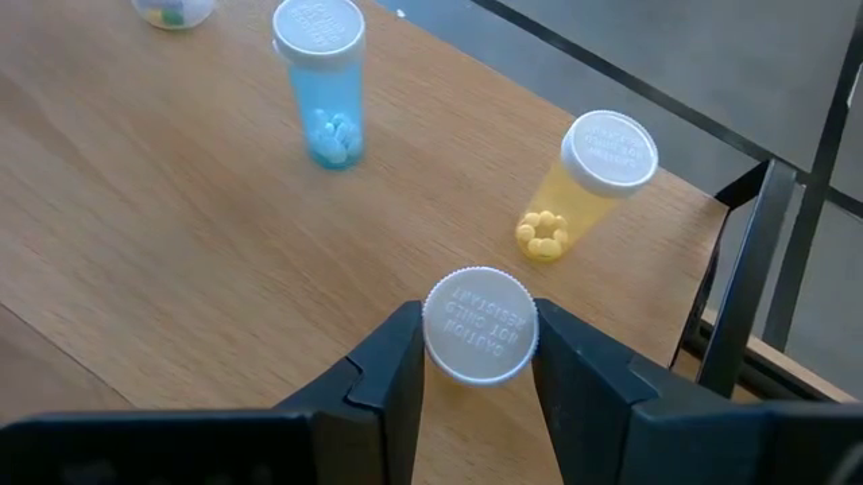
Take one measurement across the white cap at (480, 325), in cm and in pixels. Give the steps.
True size ≈ 2.6 cm
Opposite edges: (480, 267), (480, 385)
Apparent size = 385 - 267 = 118 px
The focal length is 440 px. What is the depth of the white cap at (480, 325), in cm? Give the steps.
Depth = focal length * true size / apparent size = 440 * 2.6 / 118 = 9.7 cm
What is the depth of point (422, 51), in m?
0.212
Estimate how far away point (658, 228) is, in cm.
18.8
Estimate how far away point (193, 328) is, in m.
0.147
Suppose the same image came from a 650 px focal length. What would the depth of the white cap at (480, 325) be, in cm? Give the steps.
Depth = focal length * true size / apparent size = 650 * 2.6 / 118 = 14.3 cm
